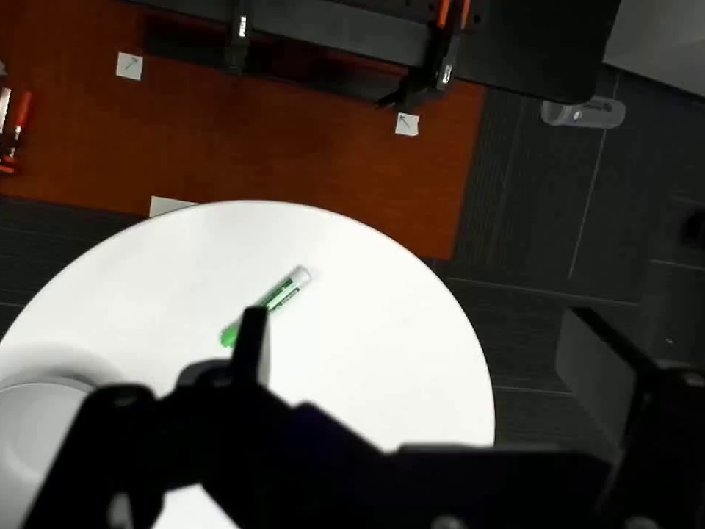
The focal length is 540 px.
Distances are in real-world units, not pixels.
<question>Please estimate how far the point at (526, 198) lies from the point at (317, 192).</question>
<answer>About 57.4 centimeters</answer>
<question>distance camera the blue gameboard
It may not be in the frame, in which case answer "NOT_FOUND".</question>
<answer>NOT_FOUND</answer>
<question>Give the pixel coordinates of the marker. It may not be in the frame, in which case answer "NOT_FOUND".</question>
<answer>(283, 294)</answer>
<question>How far would I have to move to get from the point at (458, 356) to the point at (121, 364) in a straight line?</question>
<answer>About 38.4 centimeters</answer>
